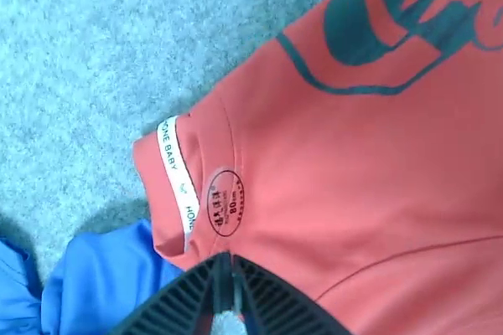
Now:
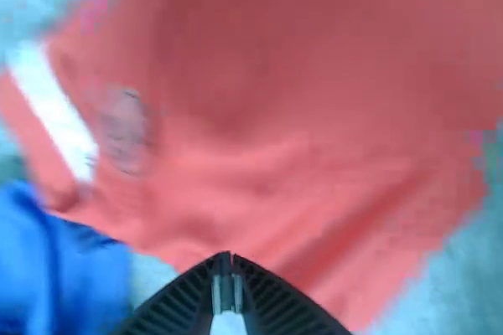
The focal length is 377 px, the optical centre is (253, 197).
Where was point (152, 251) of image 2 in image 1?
hidden
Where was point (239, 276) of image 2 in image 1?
on the gripper
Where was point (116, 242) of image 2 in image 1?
hidden
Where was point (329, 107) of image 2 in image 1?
[405, 187]
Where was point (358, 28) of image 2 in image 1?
[435, 125]
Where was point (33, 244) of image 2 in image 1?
[140, 274]
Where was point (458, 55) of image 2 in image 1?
out of view
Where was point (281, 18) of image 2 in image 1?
[369, 113]
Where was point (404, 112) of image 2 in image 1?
[475, 199]
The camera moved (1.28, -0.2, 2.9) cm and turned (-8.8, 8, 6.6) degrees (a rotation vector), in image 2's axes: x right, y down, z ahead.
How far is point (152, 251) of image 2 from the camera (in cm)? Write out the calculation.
In image 1: hidden, so can't triangulate
Estimated depth ~ 18.9 cm
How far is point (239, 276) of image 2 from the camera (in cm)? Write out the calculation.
In image 1: it moves with the camera, so can't triangulate
Estimated depth ~ 11.9 cm
